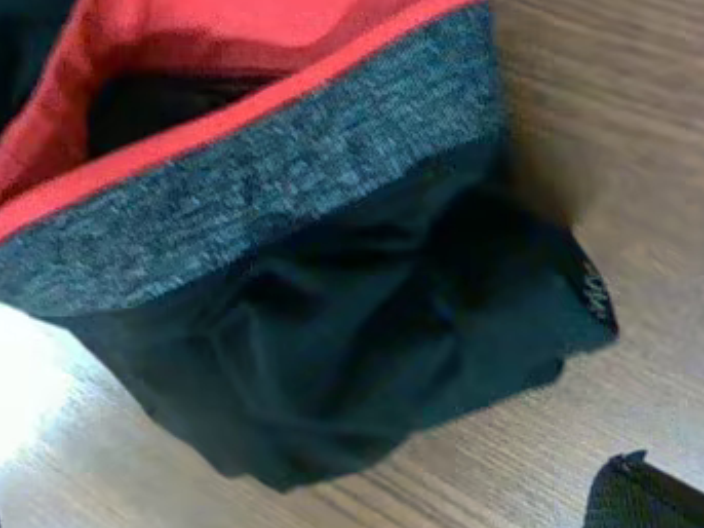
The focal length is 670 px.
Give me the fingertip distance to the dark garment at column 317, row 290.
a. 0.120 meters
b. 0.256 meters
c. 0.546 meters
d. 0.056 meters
a
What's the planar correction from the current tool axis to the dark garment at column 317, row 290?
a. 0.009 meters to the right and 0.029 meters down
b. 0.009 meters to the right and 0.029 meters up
a
